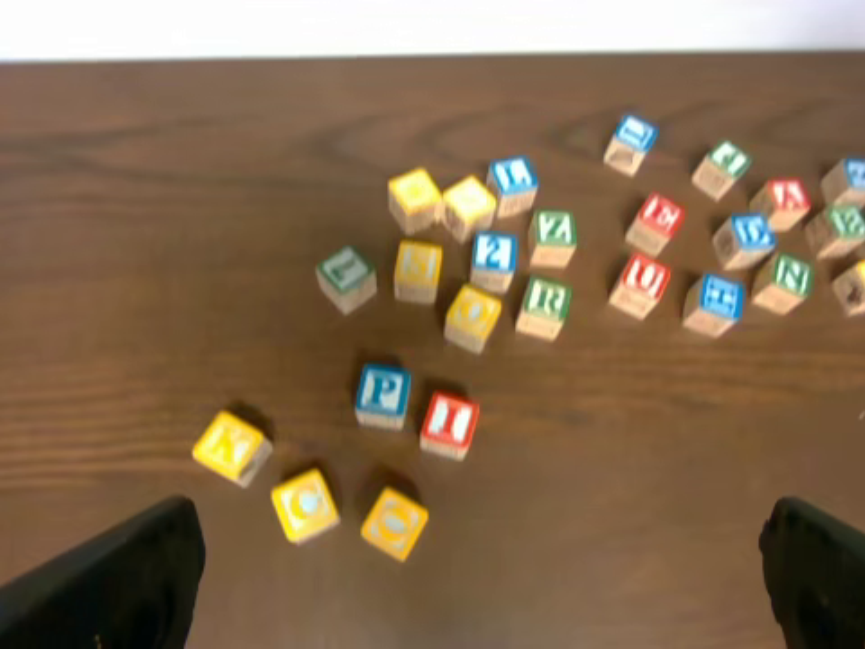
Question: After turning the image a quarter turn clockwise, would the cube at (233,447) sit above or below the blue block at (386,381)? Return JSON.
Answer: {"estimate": "above"}

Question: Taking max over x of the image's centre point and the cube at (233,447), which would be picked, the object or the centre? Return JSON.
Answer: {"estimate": "the centre"}

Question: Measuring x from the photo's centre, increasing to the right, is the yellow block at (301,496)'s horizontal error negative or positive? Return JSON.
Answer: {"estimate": "negative"}

